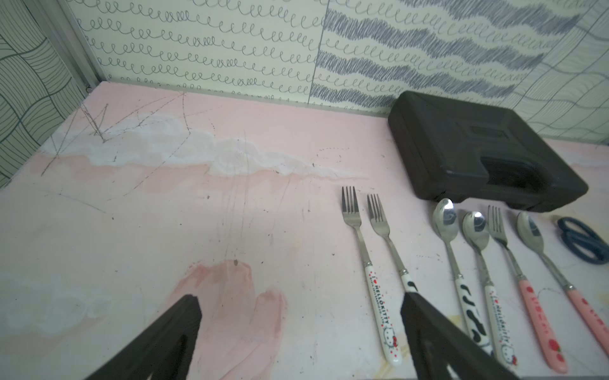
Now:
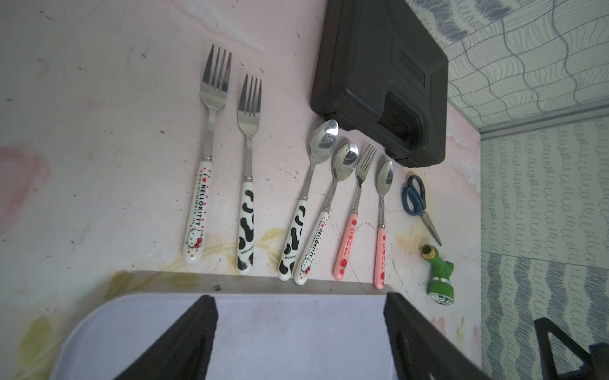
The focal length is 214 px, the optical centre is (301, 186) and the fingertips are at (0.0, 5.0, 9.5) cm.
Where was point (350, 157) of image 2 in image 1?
[479, 223]
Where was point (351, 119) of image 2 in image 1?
[461, 191]
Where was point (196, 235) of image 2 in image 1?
[390, 333]
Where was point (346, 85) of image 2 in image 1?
[445, 168]
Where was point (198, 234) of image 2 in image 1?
[391, 333]
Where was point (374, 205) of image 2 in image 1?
[538, 265]
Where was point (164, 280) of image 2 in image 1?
out of view
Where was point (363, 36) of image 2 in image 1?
[436, 133]
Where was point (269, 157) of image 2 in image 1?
[408, 248]
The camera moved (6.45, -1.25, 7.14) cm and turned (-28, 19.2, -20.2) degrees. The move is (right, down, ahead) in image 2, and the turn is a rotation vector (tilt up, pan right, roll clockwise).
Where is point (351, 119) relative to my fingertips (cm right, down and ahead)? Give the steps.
Same point in image 1: (461, 191)
Lens distortion: small
Without the rotation = (461, 191) rotated by (28, -19.2, 20.2) degrees = (382, 129)
Parallax in x = 382 − 351 = 31 px
Pixels from centre = 382 − 301 = 81 px
Depth = (focal length × move right − pixels from centre × move ahead) ÷ parallax = (214 × 6.45 − 81 × 7.14) ÷ 31 = (1380.3 − 578.34) ÷ 31 = 801.96 ÷ 31 = 25.9 cm
Right of the camera ≈ 6.1 cm
Down from the camera ≈ -7.6 cm
Offset = (right, down, depth) − fingertips = (6.1, -7.6, 25.9) − (0.0, 5.0, 9.5) = (6.1, -12.6, 16.4) cm
Would closing now pinch that exact spot? no
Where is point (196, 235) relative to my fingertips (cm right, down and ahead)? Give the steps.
Same point in image 1: (390, 333)
Lens distortion: small
Without the rotation = (390, 333) rotated by (28, -19.2, 20.2) degrees = (278, 213)
Parallax in x = 278 − 196 = 82 px
Pixels from centre = 278 − 301 = -23 px
Depth = (focal length × move right − pixels from centre × move ahead) ÷ parallax = (214 × 6.45 − (-23) × 7.14) ÷ 82 = (1380.3 − (-164.22)) ÷ 82 = 1544.52 ÷ 82 = 18.8 cm
Right of the camera ≈ -9.2 cm
Down from the camera ≈ 4.1 cm
Offset = (right, down, depth) − fingertips = (-9.2, 4.1, 18.8) − (0.0, 5.0, 9.5) = (-9.2, -0.9, 9.3) cm
Would closing now pinch that exact spot? no
